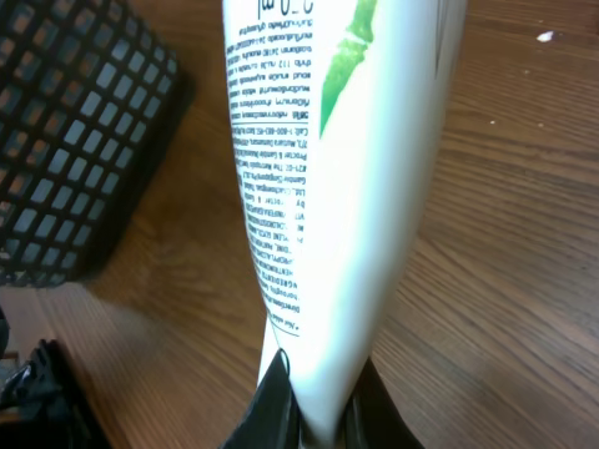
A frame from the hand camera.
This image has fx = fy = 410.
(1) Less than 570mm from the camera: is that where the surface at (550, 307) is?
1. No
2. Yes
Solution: 2
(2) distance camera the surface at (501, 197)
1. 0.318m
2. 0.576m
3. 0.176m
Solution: 1
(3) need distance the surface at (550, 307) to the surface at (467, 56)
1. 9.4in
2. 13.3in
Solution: 1
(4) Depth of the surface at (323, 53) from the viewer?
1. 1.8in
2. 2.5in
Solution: 2
